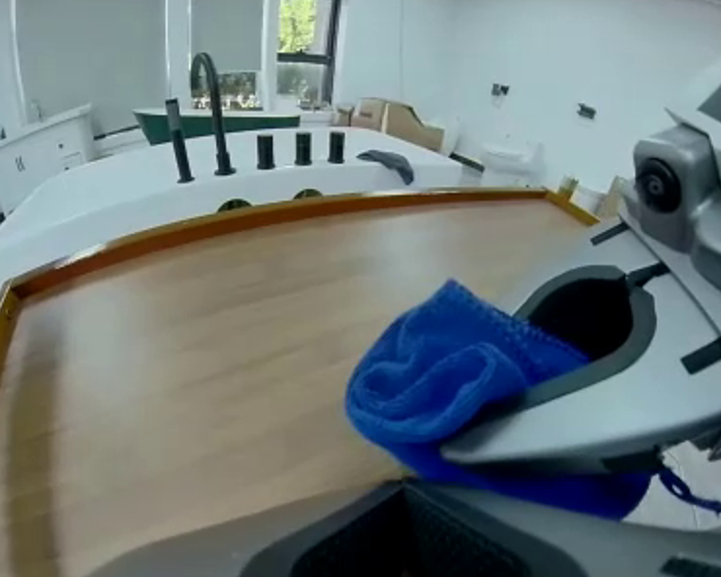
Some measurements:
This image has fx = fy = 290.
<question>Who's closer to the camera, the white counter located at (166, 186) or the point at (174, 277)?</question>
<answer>The point at (174, 277).</answer>
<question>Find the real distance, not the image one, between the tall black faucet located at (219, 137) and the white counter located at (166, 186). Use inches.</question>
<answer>Roughly 6.6in.</answer>
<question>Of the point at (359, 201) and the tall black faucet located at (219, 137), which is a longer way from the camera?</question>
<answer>The tall black faucet located at (219, 137).</answer>
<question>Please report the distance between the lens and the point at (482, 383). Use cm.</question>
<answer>Roughly 8.0cm.</answer>
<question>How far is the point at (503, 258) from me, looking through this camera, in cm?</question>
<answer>Roughly 25.2cm.</answer>
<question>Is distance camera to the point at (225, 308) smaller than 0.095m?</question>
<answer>No.</answer>
